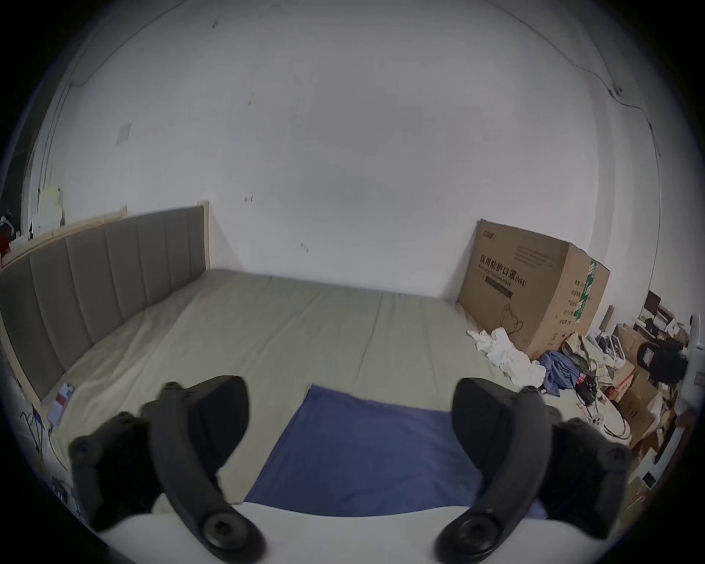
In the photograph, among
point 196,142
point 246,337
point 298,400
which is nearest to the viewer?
point 298,400

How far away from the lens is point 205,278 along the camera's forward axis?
0.902 meters

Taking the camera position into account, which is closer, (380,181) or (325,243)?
(380,181)

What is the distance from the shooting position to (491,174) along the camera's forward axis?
35.30 inches

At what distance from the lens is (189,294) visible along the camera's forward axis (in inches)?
28.64

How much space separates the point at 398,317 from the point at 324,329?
0.331 m

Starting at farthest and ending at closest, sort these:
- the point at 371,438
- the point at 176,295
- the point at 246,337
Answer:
1. the point at 176,295
2. the point at 246,337
3. the point at 371,438

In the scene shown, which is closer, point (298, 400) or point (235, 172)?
point (298, 400)

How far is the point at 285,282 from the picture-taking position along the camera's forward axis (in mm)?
1019

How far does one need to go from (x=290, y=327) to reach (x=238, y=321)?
0.187 meters

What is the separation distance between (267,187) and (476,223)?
44.60 inches

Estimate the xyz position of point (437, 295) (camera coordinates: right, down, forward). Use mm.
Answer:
(502, 74, 1161)

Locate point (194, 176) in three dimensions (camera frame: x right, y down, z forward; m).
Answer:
(-0.905, -0.611, 0.867)

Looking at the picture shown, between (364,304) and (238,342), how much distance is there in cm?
54.8

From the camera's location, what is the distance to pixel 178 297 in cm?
68.0

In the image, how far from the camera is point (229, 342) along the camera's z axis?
53.2 centimetres

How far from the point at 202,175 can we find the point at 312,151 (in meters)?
0.649

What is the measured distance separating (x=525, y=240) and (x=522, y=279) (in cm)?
16.1

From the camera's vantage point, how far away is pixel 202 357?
44.5 centimetres

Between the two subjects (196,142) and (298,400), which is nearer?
(298,400)

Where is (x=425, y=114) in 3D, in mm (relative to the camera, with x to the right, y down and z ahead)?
(372, -860, 794)

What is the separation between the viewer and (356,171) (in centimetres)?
91.9

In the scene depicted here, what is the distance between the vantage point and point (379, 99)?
77.1 cm
